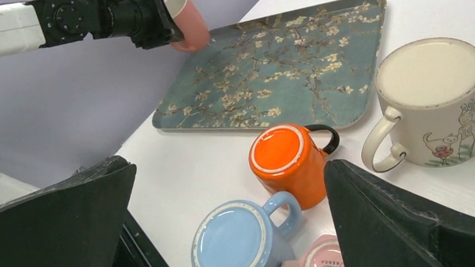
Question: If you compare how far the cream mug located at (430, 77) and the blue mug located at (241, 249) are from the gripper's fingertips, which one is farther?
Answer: The cream mug

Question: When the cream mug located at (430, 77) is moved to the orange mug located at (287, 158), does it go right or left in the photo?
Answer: Left

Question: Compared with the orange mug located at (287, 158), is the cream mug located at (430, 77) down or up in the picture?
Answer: Up

